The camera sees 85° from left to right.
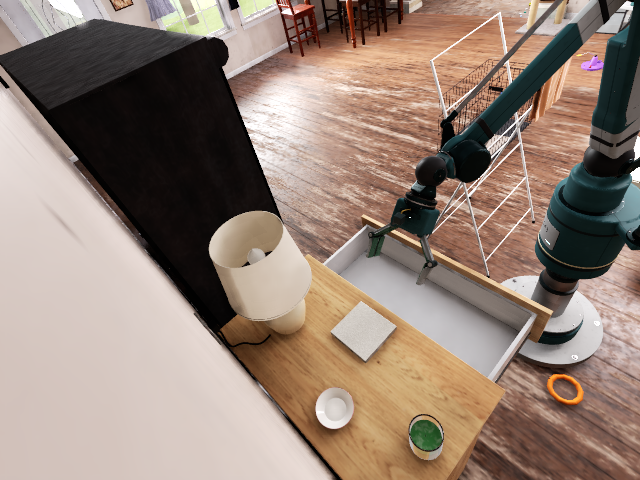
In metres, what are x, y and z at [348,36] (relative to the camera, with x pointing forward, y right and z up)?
(5.899, 0.482, 3.445)

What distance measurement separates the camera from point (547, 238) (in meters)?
1.47

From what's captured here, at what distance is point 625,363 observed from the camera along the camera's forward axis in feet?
5.74

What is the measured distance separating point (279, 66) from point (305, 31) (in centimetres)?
85.5

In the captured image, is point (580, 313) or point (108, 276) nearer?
point (108, 276)

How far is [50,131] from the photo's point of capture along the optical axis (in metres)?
4.43

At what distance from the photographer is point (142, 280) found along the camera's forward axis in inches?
11.48

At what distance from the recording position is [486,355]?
1167 mm

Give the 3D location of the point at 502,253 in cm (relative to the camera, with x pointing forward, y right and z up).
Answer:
(233.8, 122.5, -9.1)

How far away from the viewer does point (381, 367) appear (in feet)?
3.38

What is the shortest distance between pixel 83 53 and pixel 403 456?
5.224 feet

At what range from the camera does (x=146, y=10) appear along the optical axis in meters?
4.57

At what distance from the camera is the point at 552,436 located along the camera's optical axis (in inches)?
63.33

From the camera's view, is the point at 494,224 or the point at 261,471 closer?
the point at 261,471

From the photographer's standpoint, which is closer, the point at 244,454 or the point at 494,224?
the point at 244,454

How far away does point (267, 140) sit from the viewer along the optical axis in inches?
159.23

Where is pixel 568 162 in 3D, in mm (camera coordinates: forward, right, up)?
(2791, 1991, 621)

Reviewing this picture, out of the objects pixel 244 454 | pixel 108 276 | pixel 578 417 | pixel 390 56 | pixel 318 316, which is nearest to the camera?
pixel 244 454

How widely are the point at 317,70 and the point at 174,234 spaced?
15.405ft

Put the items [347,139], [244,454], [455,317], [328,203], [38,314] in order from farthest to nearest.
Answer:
[347,139] → [328,203] → [455,317] → [244,454] → [38,314]

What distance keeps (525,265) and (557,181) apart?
90.5 centimetres

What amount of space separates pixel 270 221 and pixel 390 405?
24.03 inches

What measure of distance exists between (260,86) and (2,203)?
5.66 metres
